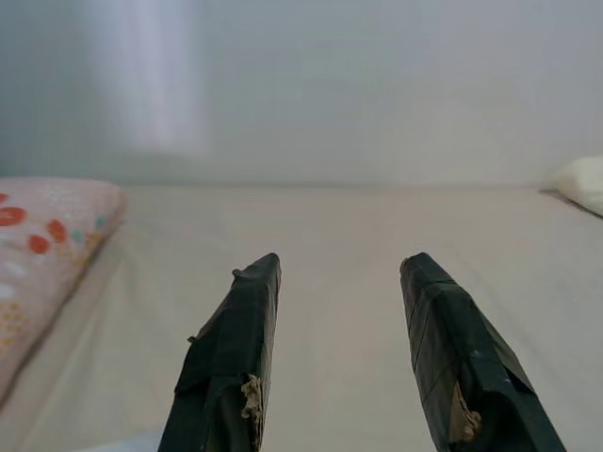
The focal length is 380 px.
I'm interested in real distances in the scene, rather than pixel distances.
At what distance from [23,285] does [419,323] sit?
43.1 cm

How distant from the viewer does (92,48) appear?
2.542 ft

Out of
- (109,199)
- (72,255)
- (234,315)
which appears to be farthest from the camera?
(109,199)

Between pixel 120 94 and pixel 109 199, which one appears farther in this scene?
pixel 120 94

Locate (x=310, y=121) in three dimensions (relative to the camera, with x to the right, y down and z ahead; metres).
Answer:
(0.020, -0.213, 0.825)

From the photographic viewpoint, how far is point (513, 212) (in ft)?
2.55

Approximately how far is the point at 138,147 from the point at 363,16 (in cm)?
54.2

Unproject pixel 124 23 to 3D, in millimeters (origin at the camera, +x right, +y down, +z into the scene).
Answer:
(-349, -394, 760)

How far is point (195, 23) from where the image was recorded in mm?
758

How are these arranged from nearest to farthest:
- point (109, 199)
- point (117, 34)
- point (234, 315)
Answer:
point (234, 315) → point (109, 199) → point (117, 34)

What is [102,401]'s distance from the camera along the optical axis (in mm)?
363

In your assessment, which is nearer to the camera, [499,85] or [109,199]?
[109,199]

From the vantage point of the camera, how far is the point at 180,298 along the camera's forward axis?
1.648 ft

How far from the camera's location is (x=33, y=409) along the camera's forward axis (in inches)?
13.89

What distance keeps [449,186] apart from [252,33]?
1.784 ft

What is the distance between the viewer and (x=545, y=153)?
0.87 metres

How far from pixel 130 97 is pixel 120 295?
47.8cm

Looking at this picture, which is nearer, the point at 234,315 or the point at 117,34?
the point at 234,315

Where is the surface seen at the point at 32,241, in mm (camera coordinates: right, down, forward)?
(-298, 22, 425)

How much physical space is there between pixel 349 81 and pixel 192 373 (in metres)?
0.81

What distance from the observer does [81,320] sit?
45.7 centimetres

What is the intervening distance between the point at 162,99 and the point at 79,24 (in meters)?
0.21

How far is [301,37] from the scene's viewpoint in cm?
76.9
